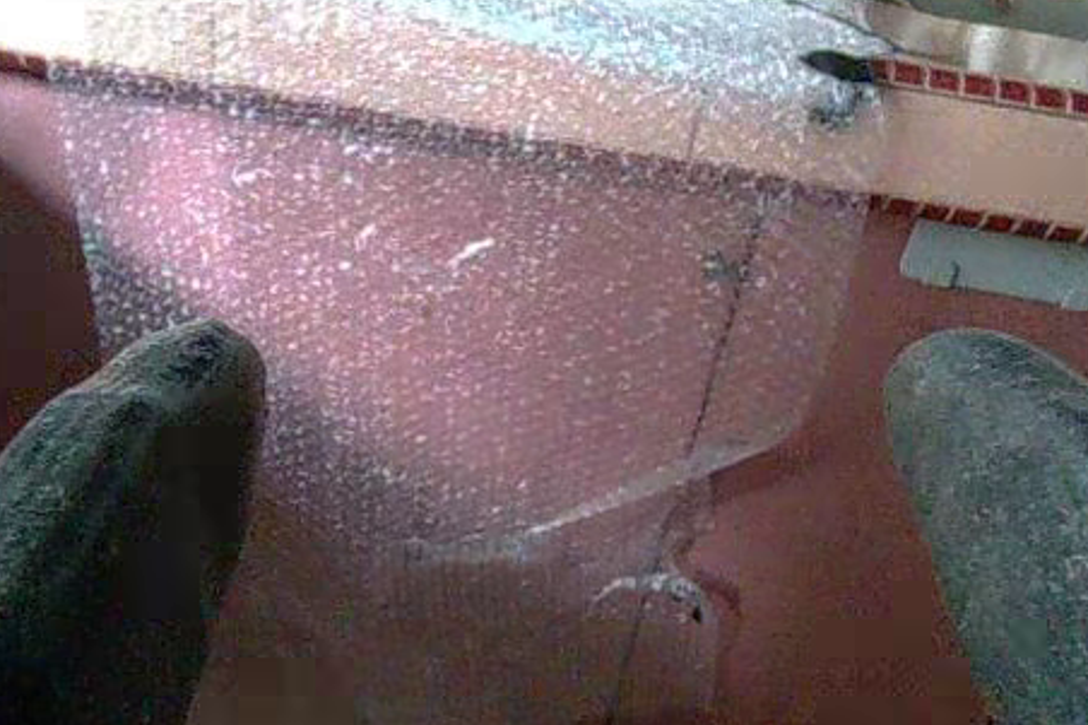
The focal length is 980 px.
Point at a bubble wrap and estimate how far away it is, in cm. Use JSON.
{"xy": [393, 126], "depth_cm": 55.1}
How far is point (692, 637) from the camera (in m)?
0.813
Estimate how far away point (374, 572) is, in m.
0.717
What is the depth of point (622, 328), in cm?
60.8
